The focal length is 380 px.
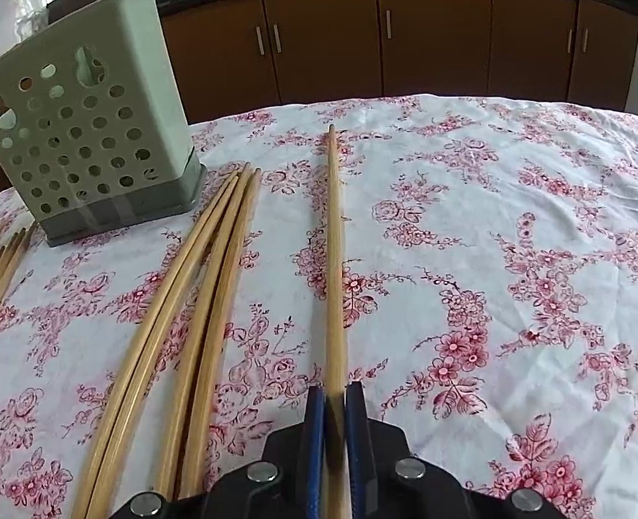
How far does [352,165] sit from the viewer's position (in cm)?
23.7

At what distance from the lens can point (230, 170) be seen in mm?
252

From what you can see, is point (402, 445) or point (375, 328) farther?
point (375, 328)

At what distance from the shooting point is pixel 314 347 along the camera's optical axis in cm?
14.1

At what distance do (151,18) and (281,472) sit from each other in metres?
0.220

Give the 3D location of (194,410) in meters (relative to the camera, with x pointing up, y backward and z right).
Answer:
(-0.053, -0.123, -0.045)

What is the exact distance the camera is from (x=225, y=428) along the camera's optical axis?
121 millimetres

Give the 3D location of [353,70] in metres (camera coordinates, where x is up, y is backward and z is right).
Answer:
(0.665, -1.211, 0.114)

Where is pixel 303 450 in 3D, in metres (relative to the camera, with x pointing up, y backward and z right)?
(-0.045, -0.082, -0.004)

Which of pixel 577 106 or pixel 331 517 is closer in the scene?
pixel 331 517

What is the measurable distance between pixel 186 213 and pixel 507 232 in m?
0.183

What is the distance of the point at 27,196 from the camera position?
0.199 meters

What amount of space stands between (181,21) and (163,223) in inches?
47.33

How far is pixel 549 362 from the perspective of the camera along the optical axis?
0.395 feet

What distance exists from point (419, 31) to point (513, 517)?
1375mm

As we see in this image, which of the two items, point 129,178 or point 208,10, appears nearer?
point 129,178

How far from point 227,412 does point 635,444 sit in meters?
0.153

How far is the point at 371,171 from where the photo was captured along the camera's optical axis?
23.0 cm

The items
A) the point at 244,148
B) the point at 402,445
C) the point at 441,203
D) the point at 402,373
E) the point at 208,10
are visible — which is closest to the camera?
the point at 402,445

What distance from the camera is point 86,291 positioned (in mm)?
184

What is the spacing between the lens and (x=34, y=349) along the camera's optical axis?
6.19 inches

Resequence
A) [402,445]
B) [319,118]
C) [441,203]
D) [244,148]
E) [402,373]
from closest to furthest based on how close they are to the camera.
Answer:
[402,445]
[402,373]
[441,203]
[244,148]
[319,118]

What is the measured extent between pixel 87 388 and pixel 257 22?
1.270 metres
